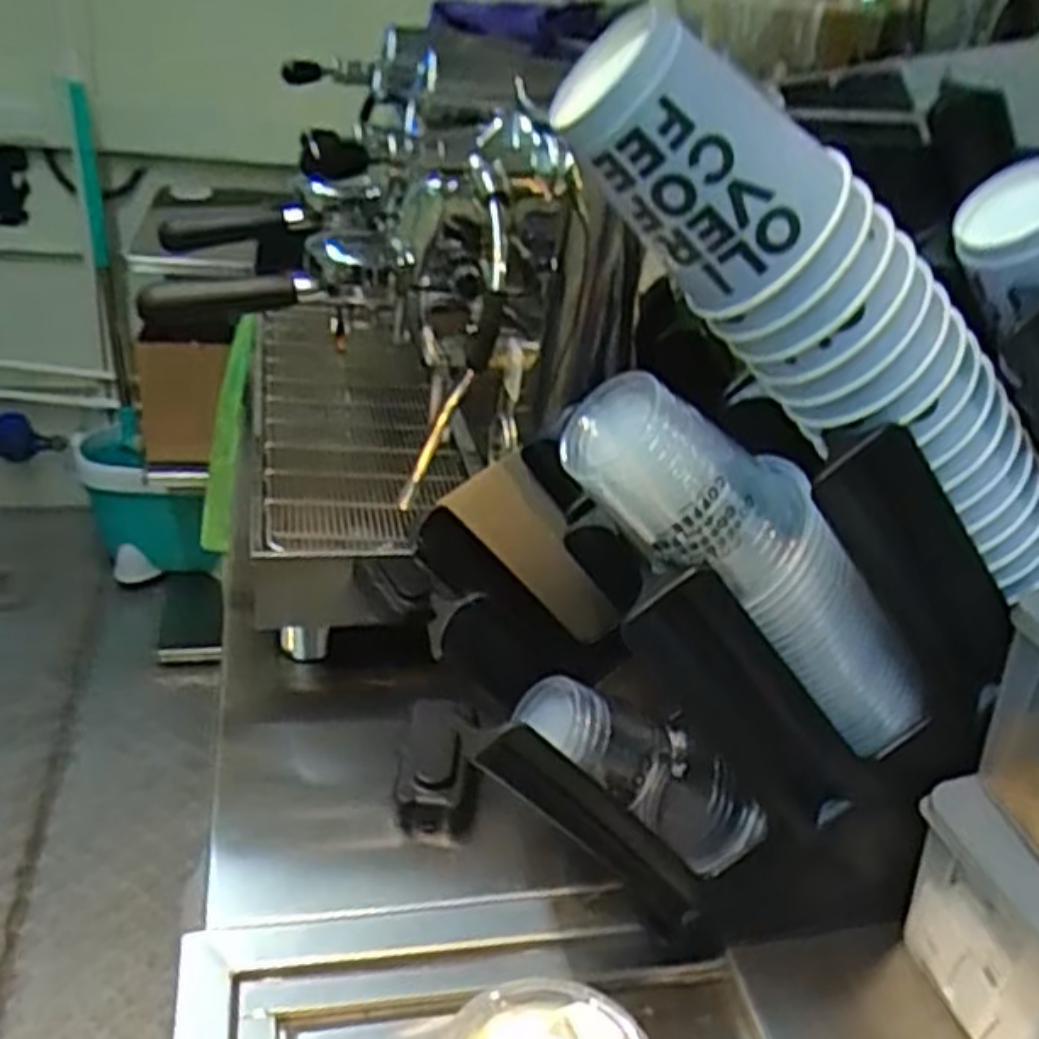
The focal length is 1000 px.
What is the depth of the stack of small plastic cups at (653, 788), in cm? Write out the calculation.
Opposite edges: (542, 679), (751, 851)
Real size ≈ 15.1 cm
Apparent size = √((751 - 542)² + (851 - 679)²) = 271 px
Depth = focal length · real size / apparent size = 1000 · 15.1 / 271 = 55.7 cm
